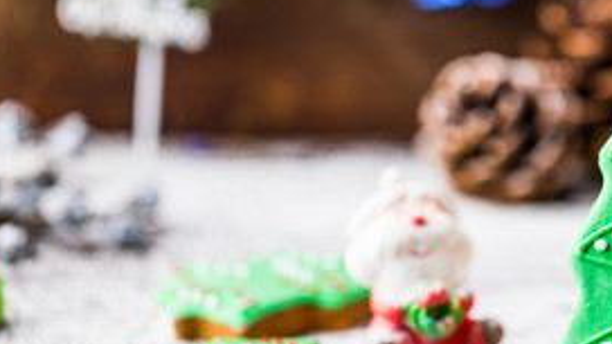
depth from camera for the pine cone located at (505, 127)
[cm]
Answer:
65.7 cm
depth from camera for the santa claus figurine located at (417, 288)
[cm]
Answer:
49.6 cm
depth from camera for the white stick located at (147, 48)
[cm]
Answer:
71.9 cm
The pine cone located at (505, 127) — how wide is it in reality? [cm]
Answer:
5.4 cm
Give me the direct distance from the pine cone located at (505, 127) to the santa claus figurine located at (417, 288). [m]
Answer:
0.167 m
